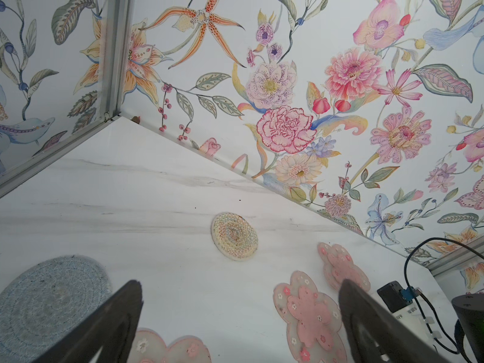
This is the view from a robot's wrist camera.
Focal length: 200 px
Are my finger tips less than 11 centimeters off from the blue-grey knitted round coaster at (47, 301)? No.
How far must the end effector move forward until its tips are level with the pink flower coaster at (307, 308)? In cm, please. 18.0 centimeters.
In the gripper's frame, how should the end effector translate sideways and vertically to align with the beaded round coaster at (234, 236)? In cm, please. 0.8 centimeters to the left, 20.5 centimeters down.
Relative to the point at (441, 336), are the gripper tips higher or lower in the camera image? Higher.
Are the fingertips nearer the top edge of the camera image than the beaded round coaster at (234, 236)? No.
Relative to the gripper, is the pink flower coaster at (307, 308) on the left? No.
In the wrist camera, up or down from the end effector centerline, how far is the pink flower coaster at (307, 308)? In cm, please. 29.6 centimeters down.
